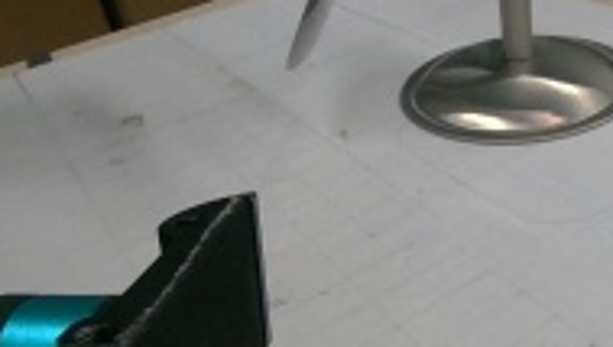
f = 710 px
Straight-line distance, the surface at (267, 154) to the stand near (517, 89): 15cm.
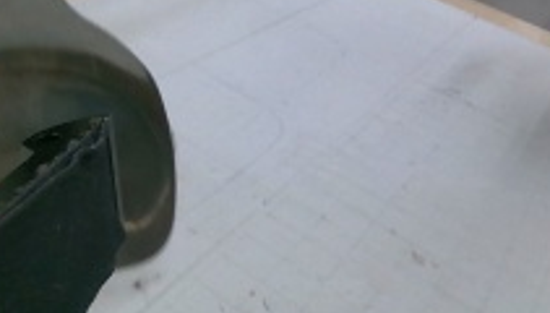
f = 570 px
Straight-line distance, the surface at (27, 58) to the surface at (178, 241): 13cm.
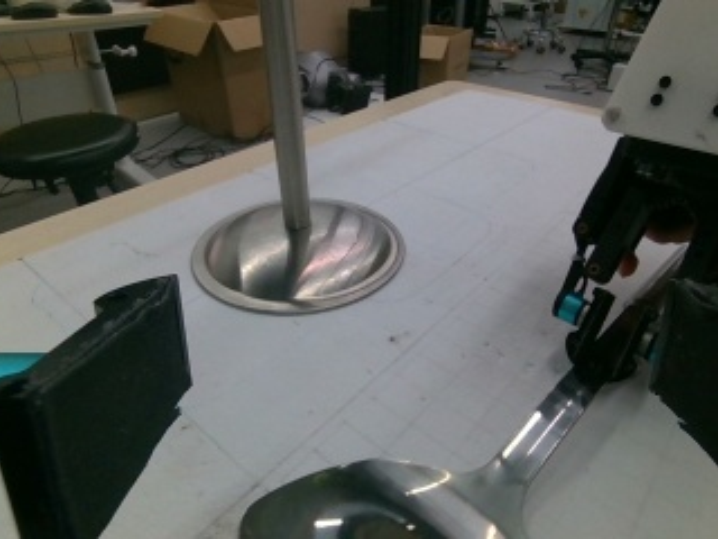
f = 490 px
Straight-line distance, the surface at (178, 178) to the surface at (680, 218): 39cm.
